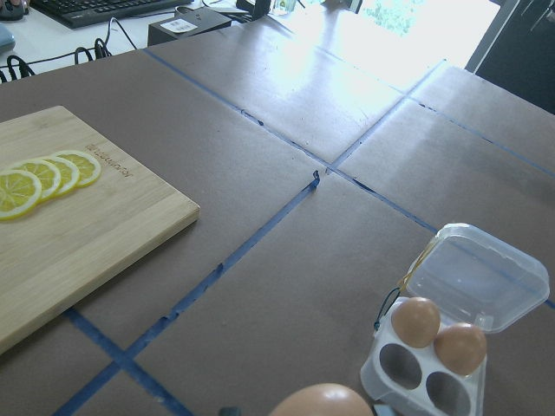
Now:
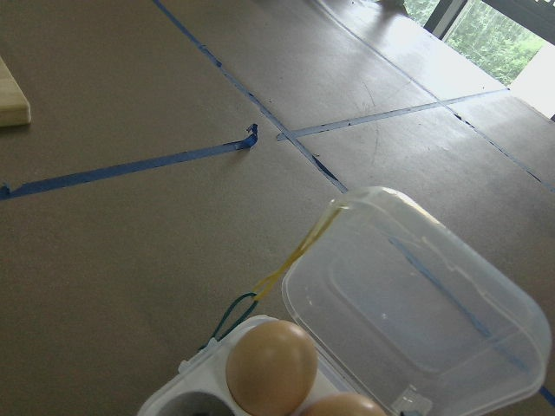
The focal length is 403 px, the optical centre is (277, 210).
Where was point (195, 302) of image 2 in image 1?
[349, 300]
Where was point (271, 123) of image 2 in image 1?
[317, 162]
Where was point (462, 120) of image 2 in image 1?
[426, 106]
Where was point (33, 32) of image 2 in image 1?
[146, 143]
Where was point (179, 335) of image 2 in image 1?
[352, 320]
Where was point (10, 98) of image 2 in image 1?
[189, 206]
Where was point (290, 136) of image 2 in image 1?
[333, 168]
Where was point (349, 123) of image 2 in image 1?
[360, 142]
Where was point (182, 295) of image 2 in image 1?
[340, 298]
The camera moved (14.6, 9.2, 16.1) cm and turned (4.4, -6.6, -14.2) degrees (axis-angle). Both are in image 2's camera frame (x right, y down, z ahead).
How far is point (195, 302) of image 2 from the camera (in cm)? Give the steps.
Match in image 1: (349, 300)
Lens distortion: small
With the camera's turn undone = (349, 300) rotated by (-4.4, 6.6, 14.2) degrees = (370, 357)
Shift in x = 370 − 195 = 175 px
Pixels from centre = 370 − 277 = 93 px
Depth = (focal length × move right − pixels from centre × move ahead) ÷ shift = (403 × 14.6 − 93 × 16.1) ÷ 175 = (5883.8 − 1497.3) ÷ 175 = 4386.5 ÷ 175 = 25.1 cm
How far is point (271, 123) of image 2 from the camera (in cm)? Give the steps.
Match in image 1: (317, 162)
Lens distortion: small
With the camera's turn undone = (317, 162) rotated by (-4.4, 6.6, 14.2) degrees = (371, 209)
Shift in x = 371 − 271 = 100 px
Pixels from centre = 371 − 277 = 94 px
Depth = (focal length × move right − pixels from centre × move ahead) ÷ shift = (403 × 14.6 − 94 × 16.1) ÷ 100 = (5883.8 − 1513.4) ÷ 100 = 4370.4 ÷ 100 = 43.7 cm
